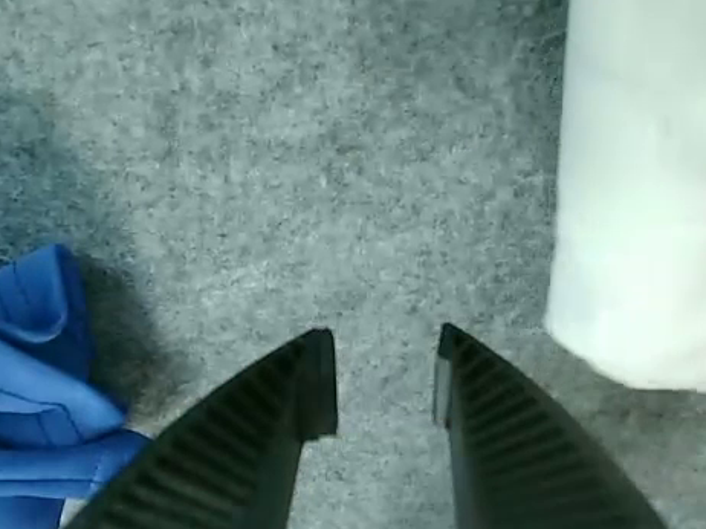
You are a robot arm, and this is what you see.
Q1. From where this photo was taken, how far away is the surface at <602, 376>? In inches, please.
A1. 8.3 inches

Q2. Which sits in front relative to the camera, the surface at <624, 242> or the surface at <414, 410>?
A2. the surface at <624, 242>

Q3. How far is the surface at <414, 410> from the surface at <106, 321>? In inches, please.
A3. 3.7 inches

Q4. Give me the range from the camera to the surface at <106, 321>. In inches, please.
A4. 7.6 inches

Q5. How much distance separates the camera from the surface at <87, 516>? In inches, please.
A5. 3.3 inches

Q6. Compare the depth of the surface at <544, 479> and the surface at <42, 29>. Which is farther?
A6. the surface at <42, 29>

